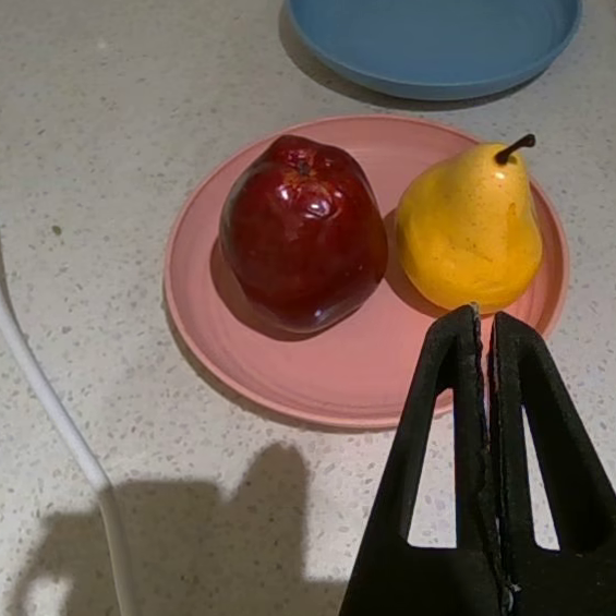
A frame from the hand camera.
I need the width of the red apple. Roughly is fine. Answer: Approx. 68 millimetres.
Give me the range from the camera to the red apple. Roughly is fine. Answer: Approx. 291 millimetres.
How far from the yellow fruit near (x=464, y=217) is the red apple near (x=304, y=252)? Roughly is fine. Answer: Approx. 71 millimetres.
